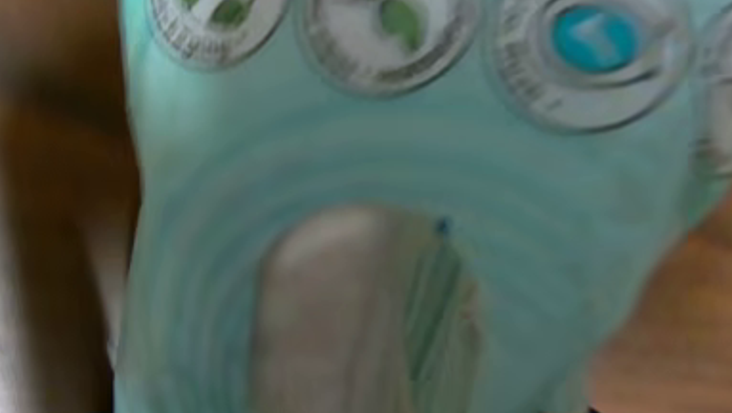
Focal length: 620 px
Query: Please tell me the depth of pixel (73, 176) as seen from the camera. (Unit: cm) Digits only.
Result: 8.1
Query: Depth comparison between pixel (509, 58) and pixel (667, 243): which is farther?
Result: pixel (667, 243)
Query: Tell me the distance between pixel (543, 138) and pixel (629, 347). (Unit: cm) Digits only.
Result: 5.6
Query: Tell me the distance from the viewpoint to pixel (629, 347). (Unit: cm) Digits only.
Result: 11.7
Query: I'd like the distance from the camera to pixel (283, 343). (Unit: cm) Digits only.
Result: 7.0
